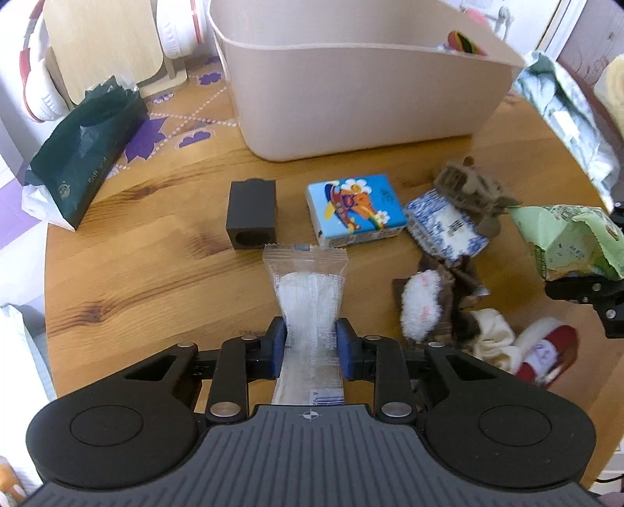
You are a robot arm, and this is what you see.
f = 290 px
**Question:** How far does the camera sit from the dark green tissue bag at <82, 155>? Use a full sentence.
**Answer:** The dark green tissue bag at <82, 155> has a depth from the camera of 19 centimetres.

**Question:** depth of the black block at <252, 214>
Use a full sentence.
**Answer:** In camera coordinates, the black block at <252, 214> has a depth of 18 centimetres.

**Question:** Camera-to-tan hair clip at <467, 187> range? Use a full sentence.
**Answer:** Relative to the camera, the tan hair clip at <467, 187> sits at a depth of 19 centimetres.

**Question:** what's the real distance the dark green tissue bag at <82, 155> to the beige bin at <350, 98>
Use a full sentence.
**Answer:** The distance of the dark green tissue bag at <82, 155> from the beige bin at <350, 98> is about 24 centimetres.

**Question:** Estimate how far from the lens the round wooden table at <156, 273> is. Use a full sentence.
**Answer:** The round wooden table at <156, 273> is at a depth of 19 centimetres.

**Question:** depth from camera for the blue tissue pack at <355, 211>
Use a full sentence.
**Answer:** The blue tissue pack at <355, 211> lies at roughly 21 centimetres from the camera.

